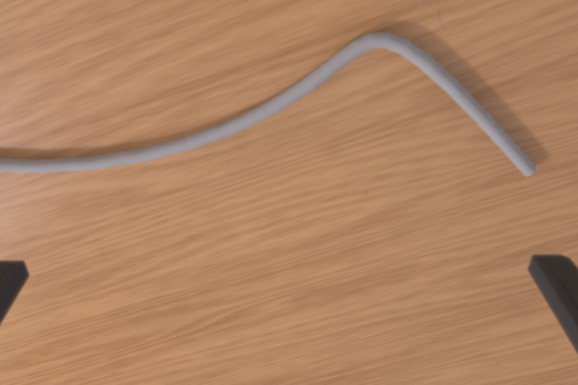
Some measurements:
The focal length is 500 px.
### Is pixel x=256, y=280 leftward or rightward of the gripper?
Left

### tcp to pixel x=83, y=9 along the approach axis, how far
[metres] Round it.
0.11 m

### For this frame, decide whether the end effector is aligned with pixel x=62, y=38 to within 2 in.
Nope

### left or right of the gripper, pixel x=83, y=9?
Left

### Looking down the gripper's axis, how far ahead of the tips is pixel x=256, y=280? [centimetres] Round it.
11 cm

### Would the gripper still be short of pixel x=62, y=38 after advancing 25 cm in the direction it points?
Nope

